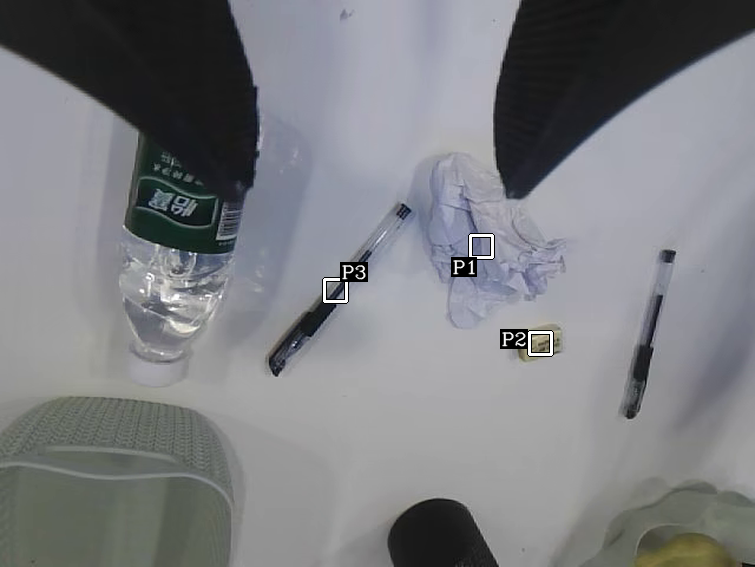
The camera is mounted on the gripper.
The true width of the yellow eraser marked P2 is 2.5 cm.
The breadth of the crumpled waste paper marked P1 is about 7.3 cm.
